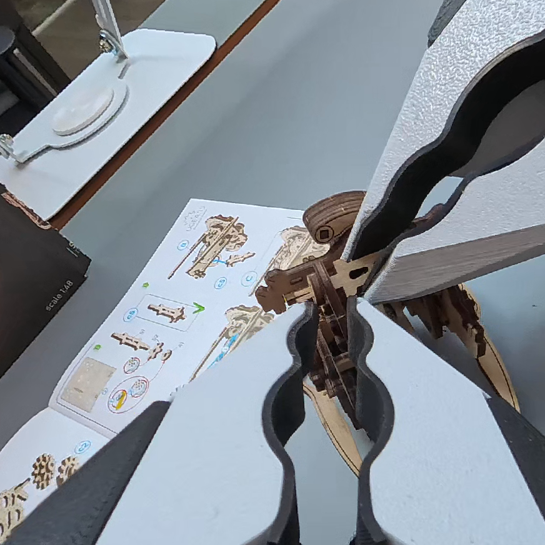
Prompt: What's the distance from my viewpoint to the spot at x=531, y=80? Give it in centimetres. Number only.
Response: 12.7

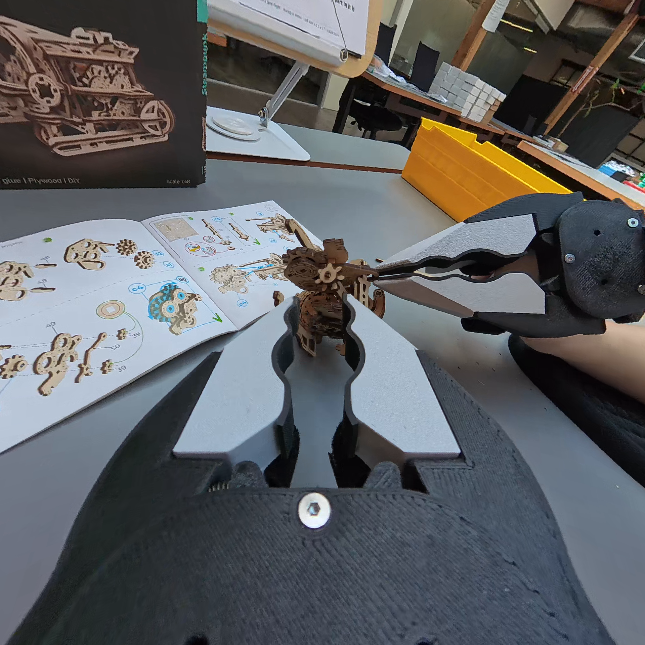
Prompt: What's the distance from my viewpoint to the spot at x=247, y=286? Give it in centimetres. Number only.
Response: 22.6

